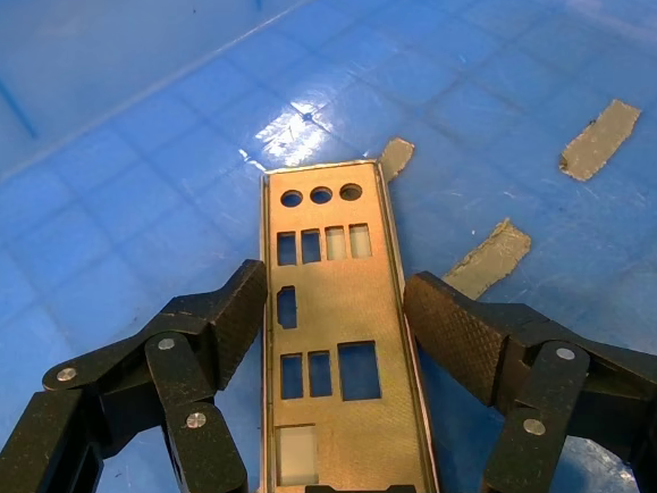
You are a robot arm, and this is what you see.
> Of pixel (218, 374) and pixel (563, 258), which lies nearer to the camera?
pixel (218, 374)
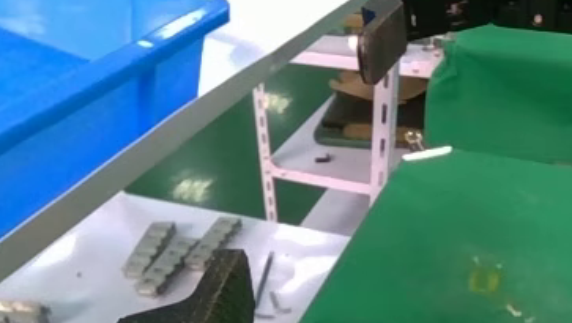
> Of pixel (202, 24) and pixel (341, 63), which lies nearer to the camera?
pixel (202, 24)
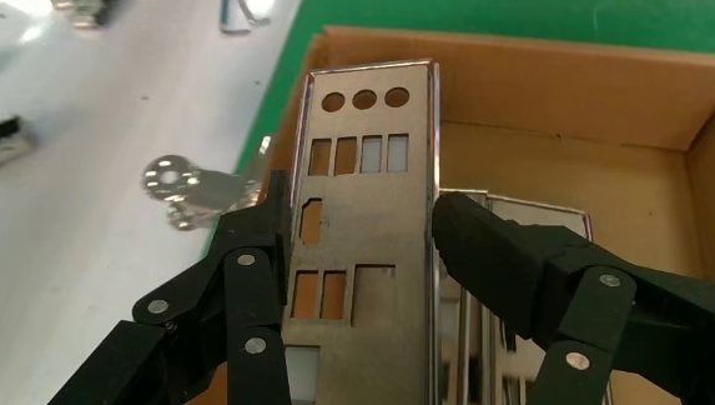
> Of the plate near (363, 243) and the box near (539, 81), which lies nearer to the camera?
plate
